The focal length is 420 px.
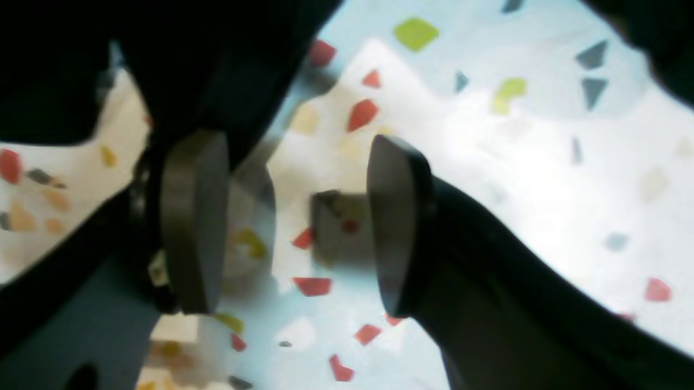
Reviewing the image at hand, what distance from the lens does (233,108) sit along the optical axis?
0.443 feet

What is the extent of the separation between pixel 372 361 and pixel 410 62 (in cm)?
10.5

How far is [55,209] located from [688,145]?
8.67 inches

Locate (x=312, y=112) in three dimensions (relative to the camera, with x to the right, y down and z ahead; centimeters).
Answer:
(-1.2, -2.7, 13.9)

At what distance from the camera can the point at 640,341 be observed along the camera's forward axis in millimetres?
58

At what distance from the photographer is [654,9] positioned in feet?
0.41

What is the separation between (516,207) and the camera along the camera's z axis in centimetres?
14.0

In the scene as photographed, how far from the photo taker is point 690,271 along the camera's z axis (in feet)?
0.46

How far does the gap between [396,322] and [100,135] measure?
13.2cm

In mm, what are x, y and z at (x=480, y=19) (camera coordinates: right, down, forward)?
(38, -51, 129)

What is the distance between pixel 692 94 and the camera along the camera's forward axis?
13.0 centimetres

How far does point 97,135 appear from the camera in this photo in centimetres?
15.1

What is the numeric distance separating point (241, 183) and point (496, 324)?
0.333 ft

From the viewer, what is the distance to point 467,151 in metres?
0.14

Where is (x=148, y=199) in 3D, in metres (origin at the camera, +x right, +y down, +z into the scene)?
(-0.039, 0.001, 0.077)

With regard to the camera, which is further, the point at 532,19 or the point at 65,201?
the point at 65,201

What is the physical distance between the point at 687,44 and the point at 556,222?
0.06m

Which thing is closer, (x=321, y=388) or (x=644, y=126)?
(x=644, y=126)

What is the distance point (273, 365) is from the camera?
16.0 cm

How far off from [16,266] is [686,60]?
0.25m

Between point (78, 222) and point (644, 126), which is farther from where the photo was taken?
point (78, 222)
